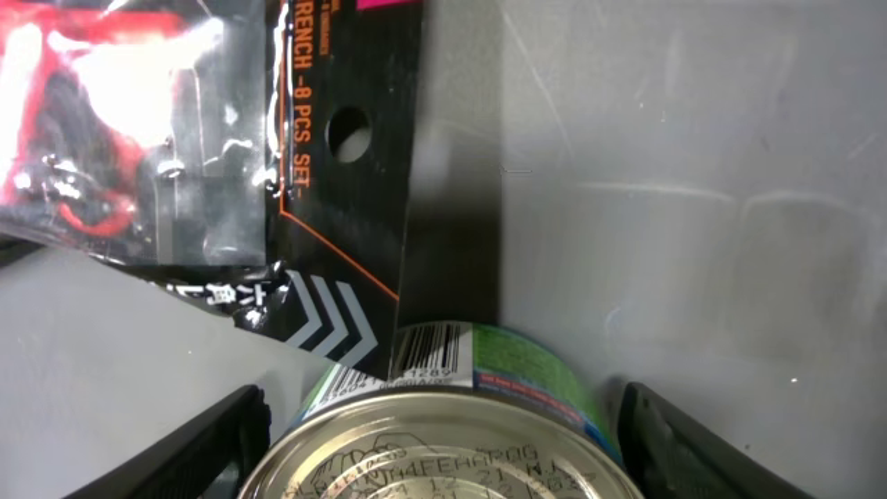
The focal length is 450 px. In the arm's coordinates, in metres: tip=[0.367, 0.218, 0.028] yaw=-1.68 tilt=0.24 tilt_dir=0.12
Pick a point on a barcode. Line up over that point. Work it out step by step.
Barcode: pixel (430, 347)
Going straight down, the gripper lands at: (439, 409)
Offset right in the image ≈ -0.001 m
Offset up in the image ≈ 0.016 m
Image right, in the arm's axes = (cos(yaw), sin(yaw)) = (cos(-1.68), sin(-1.68)) = (-0.109, -0.994)
Image up, in the arm's axes = (-sin(yaw), cos(yaw)) = (0.994, -0.109)
Move = offset right × image right + offset up × image up = -0.001 × (-0.109, -0.994) + 0.016 × (0.994, -0.109) = (0.016, -0.001) m
New position = tip + move = (0.367, 0.218) + (0.016, -0.001) = (0.383, 0.217) m
Length of the move = √(0.016² + (-0.001)²) = 0.016 m
Lined up before moving (within 0.02 m)? 0.016 < 0.02, so yes
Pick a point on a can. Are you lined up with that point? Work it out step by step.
Can: pixel (478, 429)
Going straight down, the gripper lands at: (439, 409)
Offset right in the image ≈ 0.008 m
Offset up in the image ≈ 0.010 m, ignoring height (the point only appears below the landing spot because of the viewpoint)
Image right, in the arm's axes = (cos(yaw), sin(yaw)) = (cos(-1.68), sin(-1.68)) = (-0.109, -0.994)
Image up, in the arm's axes = (-sin(yaw), cos(yaw)) = (0.994, -0.109)
Move = offset right × image right + offset up × image up = 0.008 × (-0.109, -0.994) + 0.010 × (0.994, -0.109) = (0.009, -0.009) m
New position = tip + move = (0.367, 0.218) + (0.009, -0.009) = (0.376, 0.209) m
Length of the move = √(0.009² + (-0.009)²) = 0.013 m
Lined up (within 0.02 m)? 0.013 < 0.02, so yes
